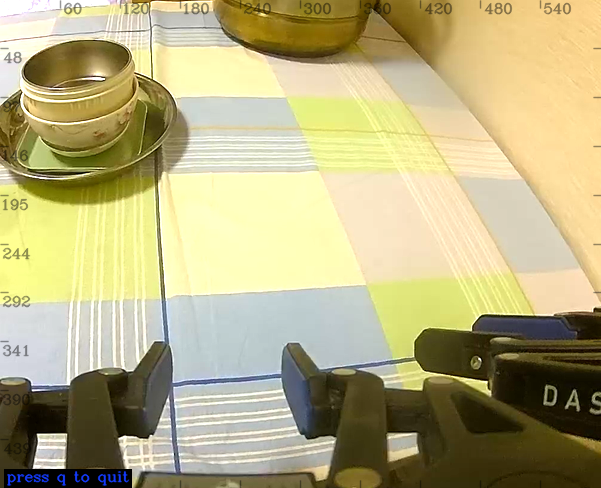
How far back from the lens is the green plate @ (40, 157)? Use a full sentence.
Along the camera's viewing axis, the green plate @ (40, 157) is 16.5 inches out.
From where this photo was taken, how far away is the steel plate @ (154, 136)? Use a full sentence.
Measured from the camera, the steel plate @ (154, 136) is 17.9 inches away.
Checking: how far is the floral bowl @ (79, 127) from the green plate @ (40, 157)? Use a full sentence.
Going straight from the floral bowl @ (79, 127) to the green plate @ (40, 157) covers 3.5 inches.
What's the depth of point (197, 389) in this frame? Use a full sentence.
From where the picture was taken, point (197, 389) is about 12.1 inches away.
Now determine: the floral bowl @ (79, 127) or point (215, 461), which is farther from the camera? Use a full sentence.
Checking the floral bowl @ (79, 127) against point (215, 461), the farther from the camera turns out to be the floral bowl @ (79, 127).
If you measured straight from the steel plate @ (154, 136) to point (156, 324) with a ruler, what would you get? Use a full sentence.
Point (156, 324) lies at a distance from the steel plate @ (154, 136) of about 8.7 inches.
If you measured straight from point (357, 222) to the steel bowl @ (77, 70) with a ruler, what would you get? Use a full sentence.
The straight-line distance between point (357, 222) and the steel bowl @ (77, 70) is 13.4 inches.
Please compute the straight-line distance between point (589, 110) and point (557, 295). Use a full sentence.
A string stretched from point (589, 110) to point (557, 295) would measure 8.7 inches.
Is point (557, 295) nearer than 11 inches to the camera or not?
Nope.
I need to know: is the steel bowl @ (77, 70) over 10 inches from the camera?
Yep.
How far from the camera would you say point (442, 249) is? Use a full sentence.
Relative to the camera, point (442, 249) sits at a depth of 17.5 inches.
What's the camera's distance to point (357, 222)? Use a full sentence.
The depth of point (357, 222) is 17.5 inches.
